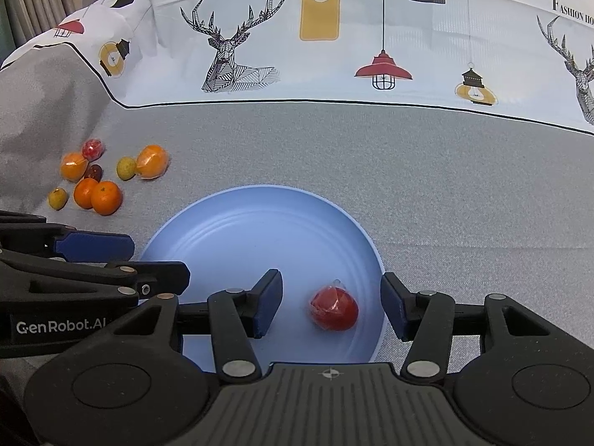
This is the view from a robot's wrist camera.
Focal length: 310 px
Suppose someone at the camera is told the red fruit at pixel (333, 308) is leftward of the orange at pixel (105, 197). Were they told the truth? no
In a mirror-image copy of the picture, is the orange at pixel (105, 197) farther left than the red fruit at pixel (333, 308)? no
